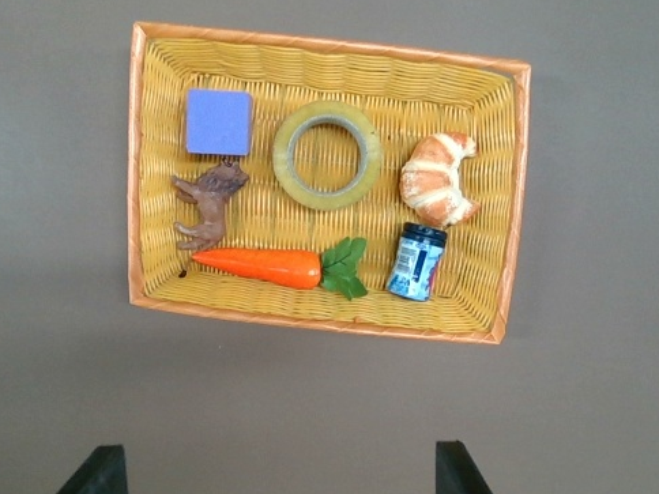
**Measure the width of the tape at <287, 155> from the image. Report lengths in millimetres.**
approximately 111 mm

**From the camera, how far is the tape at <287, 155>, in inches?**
approximately 21.3 in

